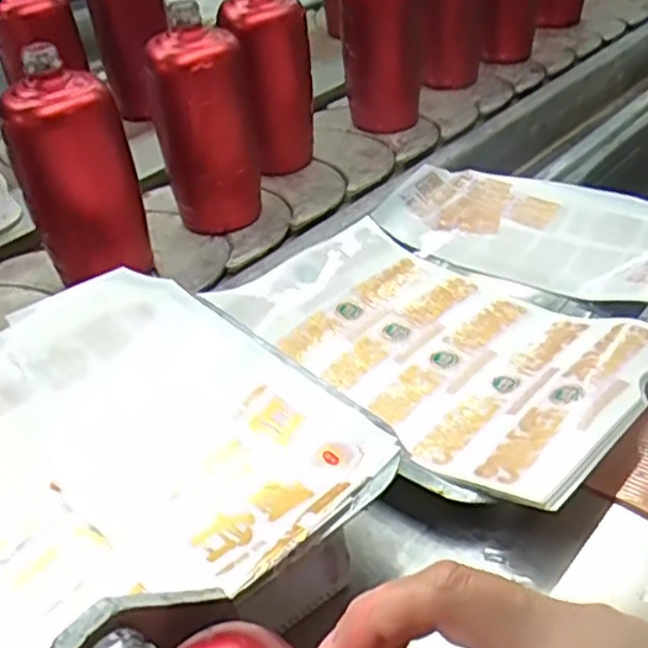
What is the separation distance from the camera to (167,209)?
728 millimetres

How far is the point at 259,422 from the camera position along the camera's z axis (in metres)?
0.43

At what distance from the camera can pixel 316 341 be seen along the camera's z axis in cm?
55.9

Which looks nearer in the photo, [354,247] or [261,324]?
[261,324]

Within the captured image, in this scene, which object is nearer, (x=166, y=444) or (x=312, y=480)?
(x=312, y=480)

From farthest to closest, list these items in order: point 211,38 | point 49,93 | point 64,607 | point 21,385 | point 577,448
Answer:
point 211,38, point 49,93, point 21,385, point 577,448, point 64,607

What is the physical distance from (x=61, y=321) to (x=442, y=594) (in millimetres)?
375

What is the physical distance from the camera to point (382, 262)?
645 mm

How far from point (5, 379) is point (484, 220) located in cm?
42.5

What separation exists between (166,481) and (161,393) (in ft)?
0.25

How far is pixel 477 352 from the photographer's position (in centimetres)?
53.2

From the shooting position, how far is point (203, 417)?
0.45 meters

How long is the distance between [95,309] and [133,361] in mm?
58

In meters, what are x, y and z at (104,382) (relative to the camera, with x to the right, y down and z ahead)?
(-0.141, 0.037, 0.486)

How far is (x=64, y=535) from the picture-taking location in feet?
1.29

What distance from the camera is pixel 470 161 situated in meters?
0.77

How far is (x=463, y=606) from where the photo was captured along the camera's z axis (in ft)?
0.71

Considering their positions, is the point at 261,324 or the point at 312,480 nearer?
the point at 312,480

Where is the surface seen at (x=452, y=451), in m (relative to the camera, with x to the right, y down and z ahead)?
(0.078, 0.078, 0.453)

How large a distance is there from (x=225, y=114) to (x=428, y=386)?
0.29 m

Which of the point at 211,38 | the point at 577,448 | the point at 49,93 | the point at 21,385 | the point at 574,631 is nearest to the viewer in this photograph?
the point at 574,631

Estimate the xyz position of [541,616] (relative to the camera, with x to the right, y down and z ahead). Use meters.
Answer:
(0.064, 0.086, 0.218)

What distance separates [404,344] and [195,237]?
247 mm
